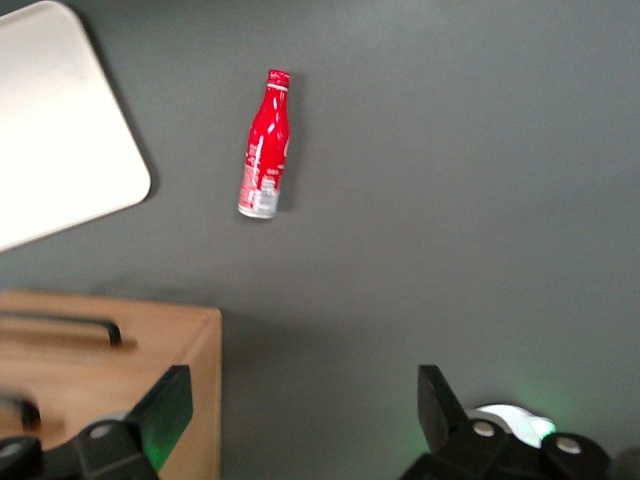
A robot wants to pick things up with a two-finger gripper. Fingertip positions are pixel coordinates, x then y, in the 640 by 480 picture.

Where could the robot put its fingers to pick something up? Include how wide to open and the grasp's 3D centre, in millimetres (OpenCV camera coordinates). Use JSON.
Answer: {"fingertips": [[242, 140], [295, 150]], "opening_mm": 71, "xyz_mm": [-74, -127, 513]}

